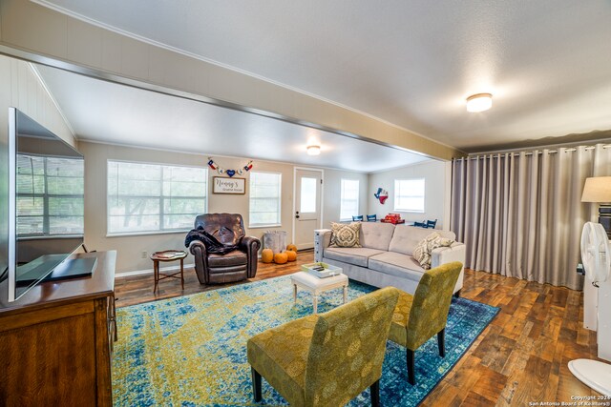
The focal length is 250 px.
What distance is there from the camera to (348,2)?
132cm

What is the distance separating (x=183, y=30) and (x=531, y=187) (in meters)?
5.13

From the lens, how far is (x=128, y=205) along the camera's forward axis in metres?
4.21

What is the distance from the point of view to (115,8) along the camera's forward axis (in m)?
1.37

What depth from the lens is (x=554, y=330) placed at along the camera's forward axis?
258 centimetres

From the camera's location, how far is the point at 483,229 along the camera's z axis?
462 cm

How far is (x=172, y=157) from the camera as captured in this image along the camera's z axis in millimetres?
4520

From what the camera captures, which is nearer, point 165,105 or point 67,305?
point 67,305

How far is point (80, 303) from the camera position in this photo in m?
1.26

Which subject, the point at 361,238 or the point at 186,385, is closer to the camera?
the point at 186,385

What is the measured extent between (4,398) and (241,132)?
3.08 meters

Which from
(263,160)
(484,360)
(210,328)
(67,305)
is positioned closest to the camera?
(67,305)

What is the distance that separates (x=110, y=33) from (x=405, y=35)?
180cm

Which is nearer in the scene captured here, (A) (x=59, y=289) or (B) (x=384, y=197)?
(A) (x=59, y=289)

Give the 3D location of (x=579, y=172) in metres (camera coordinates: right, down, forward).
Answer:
(3.93, -0.44, 3.64)

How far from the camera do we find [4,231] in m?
1.21

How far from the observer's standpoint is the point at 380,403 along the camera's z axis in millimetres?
1649

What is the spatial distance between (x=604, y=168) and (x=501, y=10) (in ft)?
12.3

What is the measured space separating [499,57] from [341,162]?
437cm

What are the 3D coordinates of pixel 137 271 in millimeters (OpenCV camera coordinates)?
(-2791, 1129, 4230)

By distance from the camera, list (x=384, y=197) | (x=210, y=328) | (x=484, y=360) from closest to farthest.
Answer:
(x=484, y=360)
(x=210, y=328)
(x=384, y=197)

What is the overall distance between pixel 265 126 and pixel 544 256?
4707mm

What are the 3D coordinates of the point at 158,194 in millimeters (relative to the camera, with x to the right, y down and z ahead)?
(-2593, -151, 4465)
